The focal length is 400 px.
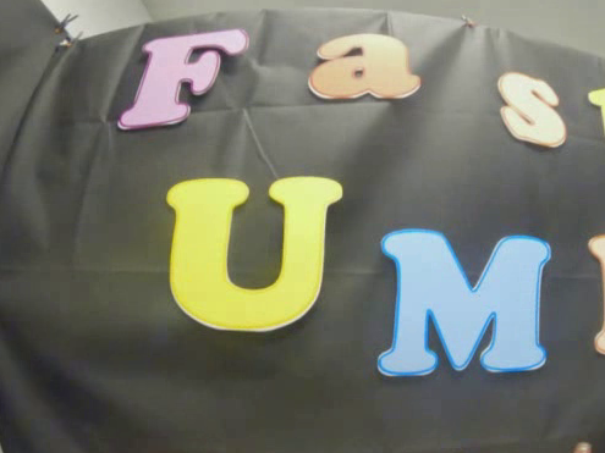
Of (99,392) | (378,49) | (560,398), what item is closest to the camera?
(560,398)

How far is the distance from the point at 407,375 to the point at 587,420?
18.77 inches

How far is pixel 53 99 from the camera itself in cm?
90.2

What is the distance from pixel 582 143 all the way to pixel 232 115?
82.8cm

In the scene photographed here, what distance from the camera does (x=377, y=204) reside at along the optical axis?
30.36 inches

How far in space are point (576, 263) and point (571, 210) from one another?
0.137m

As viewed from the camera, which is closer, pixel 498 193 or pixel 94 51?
pixel 498 193

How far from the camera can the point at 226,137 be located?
832 mm

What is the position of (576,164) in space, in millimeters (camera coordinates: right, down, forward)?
(630, -204, 750)

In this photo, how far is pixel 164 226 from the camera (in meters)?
0.788

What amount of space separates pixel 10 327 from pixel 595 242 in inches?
56.13

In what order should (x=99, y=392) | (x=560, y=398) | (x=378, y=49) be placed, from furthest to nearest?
(x=378, y=49) → (x=99, y=392) → (x=560, y=398)

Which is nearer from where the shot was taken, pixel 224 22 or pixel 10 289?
pixel 10 289

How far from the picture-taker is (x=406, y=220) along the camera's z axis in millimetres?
759

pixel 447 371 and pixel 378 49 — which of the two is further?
pixel 378 49

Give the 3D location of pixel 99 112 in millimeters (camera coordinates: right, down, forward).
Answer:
(-522, -356, 874)

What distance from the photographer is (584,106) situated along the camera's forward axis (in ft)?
2.566

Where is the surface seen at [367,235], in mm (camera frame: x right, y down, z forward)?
(126, 18, 758)

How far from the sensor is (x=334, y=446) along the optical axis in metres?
0.664

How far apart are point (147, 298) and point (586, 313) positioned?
94.8 centimetres

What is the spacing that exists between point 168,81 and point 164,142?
20.8cm

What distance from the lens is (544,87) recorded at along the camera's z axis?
2.640 ft

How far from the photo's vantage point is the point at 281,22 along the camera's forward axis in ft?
2.975
